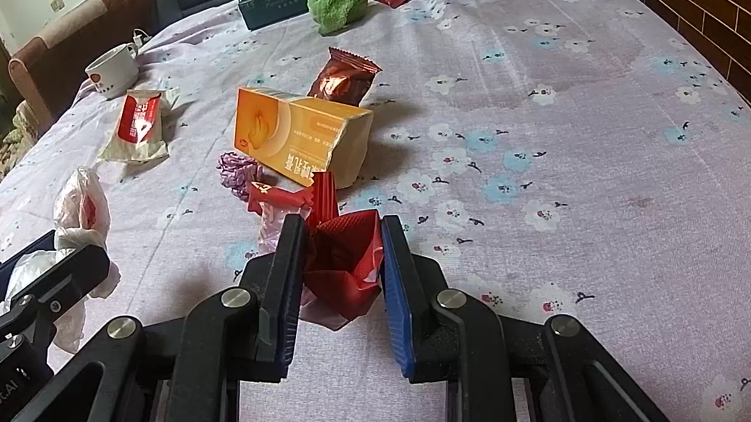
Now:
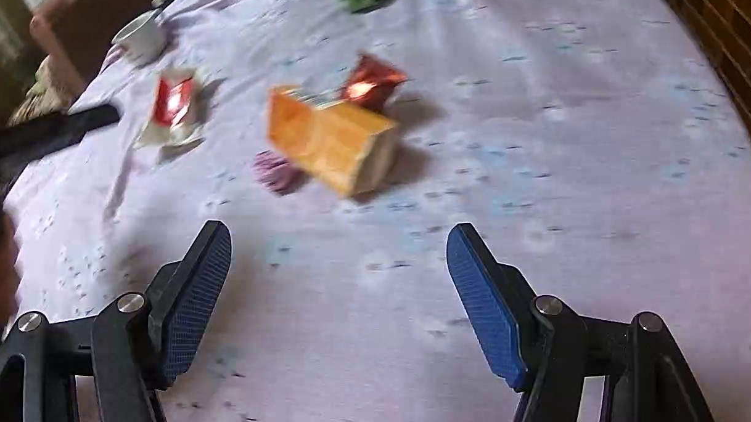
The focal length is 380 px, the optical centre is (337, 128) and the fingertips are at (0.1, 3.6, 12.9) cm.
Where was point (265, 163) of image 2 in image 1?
[230, 164]
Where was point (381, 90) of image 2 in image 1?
[355, 83]
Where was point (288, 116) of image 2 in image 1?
[257, 114]
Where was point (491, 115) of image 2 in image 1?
[474, 106]
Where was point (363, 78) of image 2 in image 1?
[334, 72]
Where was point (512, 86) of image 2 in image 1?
[494, 79]
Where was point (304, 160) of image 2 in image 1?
[274, 160]
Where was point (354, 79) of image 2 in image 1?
[325, 73]
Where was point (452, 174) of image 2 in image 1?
[438, 164]
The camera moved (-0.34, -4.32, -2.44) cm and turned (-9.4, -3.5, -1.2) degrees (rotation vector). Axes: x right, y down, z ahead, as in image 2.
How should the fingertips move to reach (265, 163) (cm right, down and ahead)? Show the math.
Same point in image 1: (230, 164)
Lens distortion: small
Without the rotation = (230, 164) rotated by (9.4, 3.5, 1.2) degrees = (255, 99)
Disparity in y = 99 - 163 = -64 px
Pixels from centre = 99 - 128 = -29 px
Depth = (focal length · move down - pixels from centre · move ahead) / disparity = (380 · (-4.32) - (-29) · (-2.44)) / (-64) = (-1641.6 - 70.76) / (-64) = -1712.36 / (-64) = 26.8 cm
Right of the camera = (x - centre x) · depth / focal length = (265 - 337) · 26.8 / 380 = -5.1 cm
Down from the camera = (y - centre y) · depth / focal length = (163 - 128) · 26.8 / 380 = 2.5 cm
From the fingertips = (right, down, depth) - fingertips = (-5.1, 2.5, 26.8) - (0.1, 3.6, 12.9) = (-5.2, -1.1, 13.9) cm
Between the fingers? no
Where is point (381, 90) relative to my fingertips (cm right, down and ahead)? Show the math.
Same point in image 1: (355, 83)
Lens distortion: small
Without the rotation = (355, 83) rotated by (9.4, 3.5, 1.2) degrees = (381, 18)
Disparity in y = 18 - 90 = -72 px
Pixels from centre = 18 - 128 = -110 px
Depth = (focal length · move down - pixels from centre · move ahead) / disparity = (380 · (-4.32) - (-110) · (-2.44)) / (-72) = (-1641.6 - 268.4) / (-72) = -1910 / (-72) = 26.5 cm
Right of the camera = (x - centre x) · depth / focal length = (381 - 337) · 26.5 / 380 = 3.1 cm
Down from the camera = (y - centre y) · depth / focal length = (90 - 128) · 26.5 / 380 = -2.6 cm
From the fingertips = (right, down, depth) - fingertips = (3.1, -2.6, 26.5) - (0.1, 3.6, 12.9) = (3.0, -6.2, 13.6) cm
Between the fingers? no
